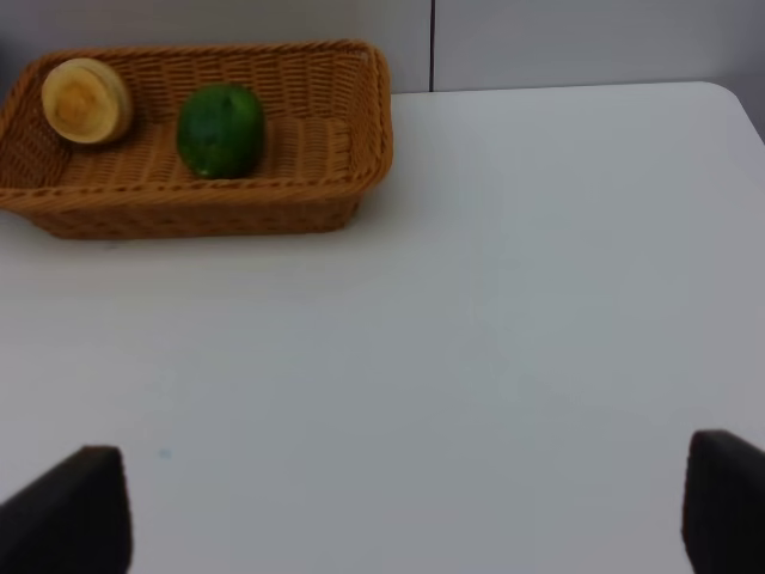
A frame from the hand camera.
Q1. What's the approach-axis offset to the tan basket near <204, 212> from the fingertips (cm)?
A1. Approximately 39.5 cm.

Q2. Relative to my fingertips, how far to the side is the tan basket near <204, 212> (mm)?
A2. Should be 127 mm to the left.

